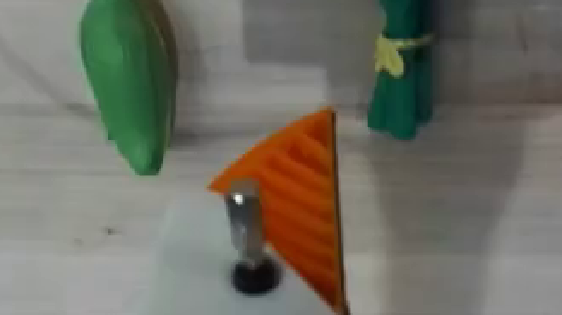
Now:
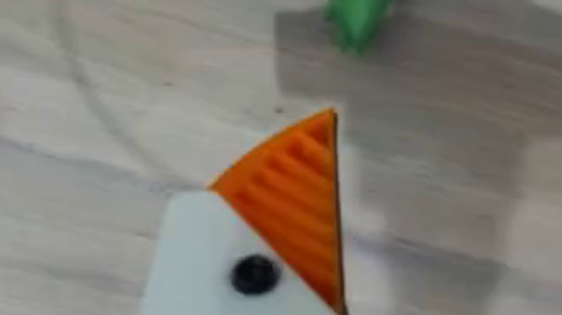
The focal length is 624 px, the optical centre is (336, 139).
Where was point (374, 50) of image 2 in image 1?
[180, 153]
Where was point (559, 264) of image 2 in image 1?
out of view
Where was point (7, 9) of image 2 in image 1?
out of view
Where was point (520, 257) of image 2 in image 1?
out of view
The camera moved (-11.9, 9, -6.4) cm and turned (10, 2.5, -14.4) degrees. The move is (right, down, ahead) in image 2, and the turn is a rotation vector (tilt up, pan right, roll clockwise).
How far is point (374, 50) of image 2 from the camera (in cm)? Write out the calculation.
Match in image 1: (180, 153)
Lens distortion: small
Without the rotation = (180, 153) rotated by (-10, -2.5, 14.4) degrees = (136, 219)
Parallax in x = 136 − 374 = -238 px
Pixels from centre = 136 − 336 = -200 px
Depth = (focal length × move right − pixels from centre × move ahead) / parallax = (624 × (-11.9) − (-200) × (-6.4)) / (-238) = (-7425.6 − 1280) / (-238) = -8705.6 / (-238) = 36.6 cm
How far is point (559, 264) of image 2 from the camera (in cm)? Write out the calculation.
Match in image 1: out of view, so can't triangulate
Depth by eye ≈ 38.6 cm
